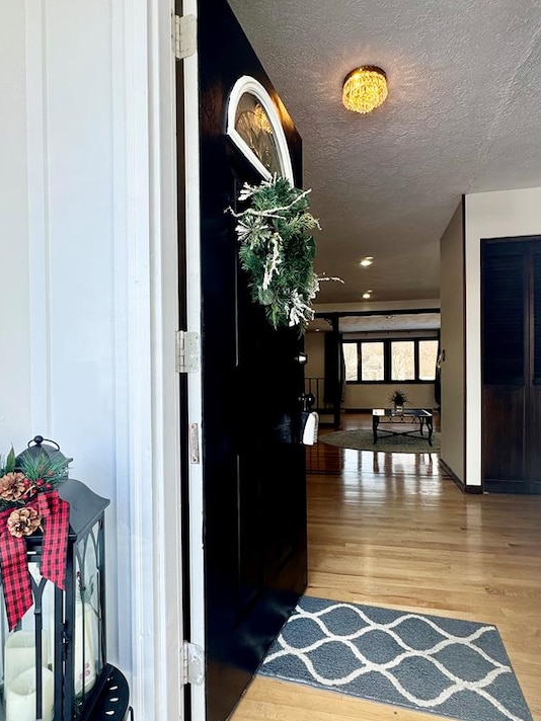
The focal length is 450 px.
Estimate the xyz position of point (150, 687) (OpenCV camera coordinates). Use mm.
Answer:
(-291, 792, 1043)

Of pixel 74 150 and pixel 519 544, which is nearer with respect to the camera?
pixel 74 150

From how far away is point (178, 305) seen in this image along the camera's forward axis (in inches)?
47.4

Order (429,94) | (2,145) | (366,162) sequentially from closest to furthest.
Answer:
(2,145)
(429,94)
(366,162)

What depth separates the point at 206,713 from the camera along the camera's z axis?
1204 mm

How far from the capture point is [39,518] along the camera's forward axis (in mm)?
768

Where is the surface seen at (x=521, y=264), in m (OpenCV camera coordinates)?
(2.29, -0.87, 4.12)

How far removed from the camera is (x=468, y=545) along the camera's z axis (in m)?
2.86

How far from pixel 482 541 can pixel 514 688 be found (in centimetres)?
152

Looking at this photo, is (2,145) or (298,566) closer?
(2,145)

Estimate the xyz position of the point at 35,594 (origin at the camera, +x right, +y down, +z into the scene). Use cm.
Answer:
(-42, 42, 77)

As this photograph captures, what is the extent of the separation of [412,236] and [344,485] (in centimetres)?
304

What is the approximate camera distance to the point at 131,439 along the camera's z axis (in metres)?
1.07

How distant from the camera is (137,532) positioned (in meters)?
1.06

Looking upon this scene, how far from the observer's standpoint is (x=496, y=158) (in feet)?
11.4

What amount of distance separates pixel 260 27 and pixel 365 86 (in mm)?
635

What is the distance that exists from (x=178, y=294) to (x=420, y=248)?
17.5 ft

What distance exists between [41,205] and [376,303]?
9.26 m

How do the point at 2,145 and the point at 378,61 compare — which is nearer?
the point at 2,145

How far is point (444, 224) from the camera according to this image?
499 centimetres

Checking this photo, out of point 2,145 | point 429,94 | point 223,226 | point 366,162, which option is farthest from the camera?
point 366,162

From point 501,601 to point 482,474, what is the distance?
7.01 feet

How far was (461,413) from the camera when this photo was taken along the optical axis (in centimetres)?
431
